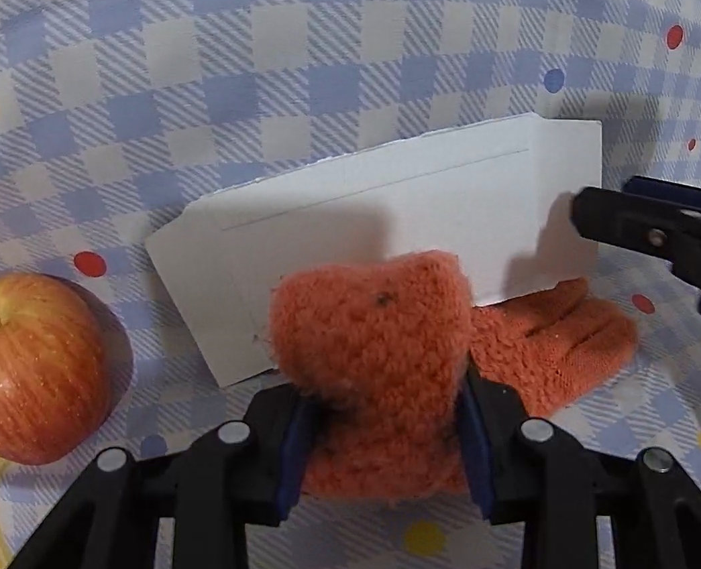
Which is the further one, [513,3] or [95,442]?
[95,442]

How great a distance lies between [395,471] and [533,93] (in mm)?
153

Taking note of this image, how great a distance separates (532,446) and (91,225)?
0.499ft

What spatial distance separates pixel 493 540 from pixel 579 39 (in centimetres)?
19.6

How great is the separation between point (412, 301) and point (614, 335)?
0.385 ft

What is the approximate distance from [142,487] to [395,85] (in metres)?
0.13

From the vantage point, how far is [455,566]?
0.338ft

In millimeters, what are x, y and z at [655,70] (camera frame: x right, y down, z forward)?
(157, -109, 149)

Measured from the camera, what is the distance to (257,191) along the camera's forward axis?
5.20 inches

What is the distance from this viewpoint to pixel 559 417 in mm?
146

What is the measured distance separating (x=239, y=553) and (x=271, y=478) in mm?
18

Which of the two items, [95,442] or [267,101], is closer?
[267,101]

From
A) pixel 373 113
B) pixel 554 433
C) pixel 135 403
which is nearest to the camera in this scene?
pixel 554 433

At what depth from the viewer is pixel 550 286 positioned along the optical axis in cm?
16.6

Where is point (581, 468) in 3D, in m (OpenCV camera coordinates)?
(0.041, 0.035, 0.062)

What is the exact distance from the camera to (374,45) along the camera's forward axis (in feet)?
0.36

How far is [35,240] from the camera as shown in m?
0.13

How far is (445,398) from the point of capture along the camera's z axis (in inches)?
3.57

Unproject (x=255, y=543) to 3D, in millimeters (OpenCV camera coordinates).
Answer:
(-33, 85, 115)

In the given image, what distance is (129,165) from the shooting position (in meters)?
0.12

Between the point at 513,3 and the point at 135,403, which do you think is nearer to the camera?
the point at 513,3

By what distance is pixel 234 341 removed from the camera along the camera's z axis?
161mm

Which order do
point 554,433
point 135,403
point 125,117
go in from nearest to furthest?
point 554,433 → point 125,117 → point 135,403
